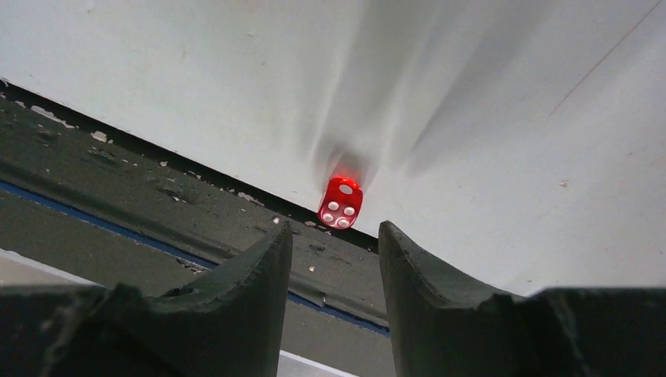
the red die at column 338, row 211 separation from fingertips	0.4 inches
